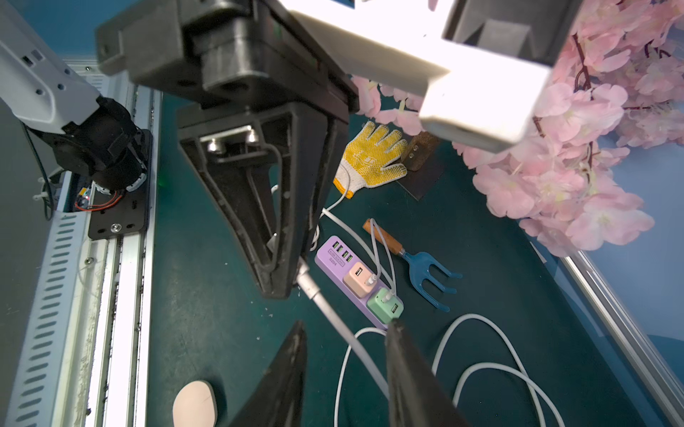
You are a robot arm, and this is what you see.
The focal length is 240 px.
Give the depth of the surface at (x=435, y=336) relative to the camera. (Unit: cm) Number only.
40.7
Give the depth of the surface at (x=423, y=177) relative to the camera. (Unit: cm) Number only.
57.2
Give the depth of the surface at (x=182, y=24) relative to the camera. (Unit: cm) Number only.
6.9
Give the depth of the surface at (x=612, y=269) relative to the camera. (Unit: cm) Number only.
43.1
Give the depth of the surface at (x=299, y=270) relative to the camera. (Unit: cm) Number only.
11.4
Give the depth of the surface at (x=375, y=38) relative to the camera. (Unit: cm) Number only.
7.6
